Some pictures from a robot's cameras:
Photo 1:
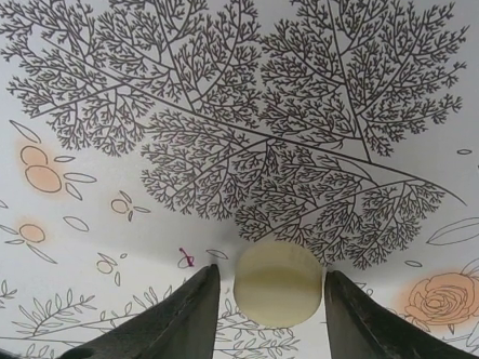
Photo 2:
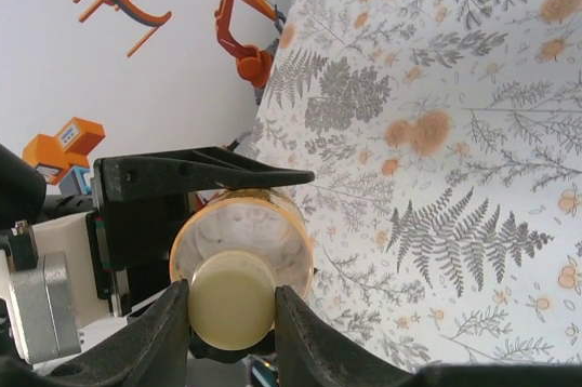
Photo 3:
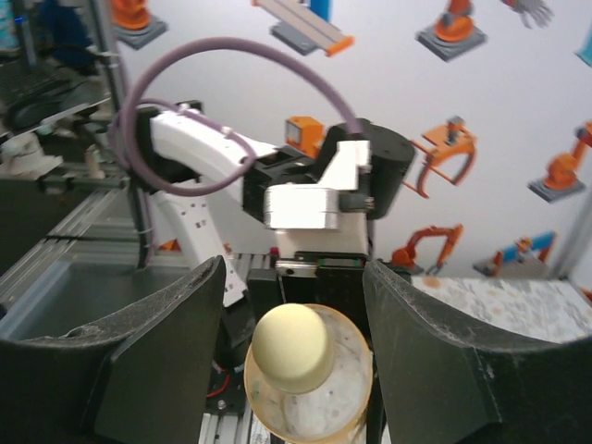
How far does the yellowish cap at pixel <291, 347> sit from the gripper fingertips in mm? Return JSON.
{"result_mm": 32}
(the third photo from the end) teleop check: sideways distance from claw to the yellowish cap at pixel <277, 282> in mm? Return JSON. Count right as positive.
{"right_mm": 2}
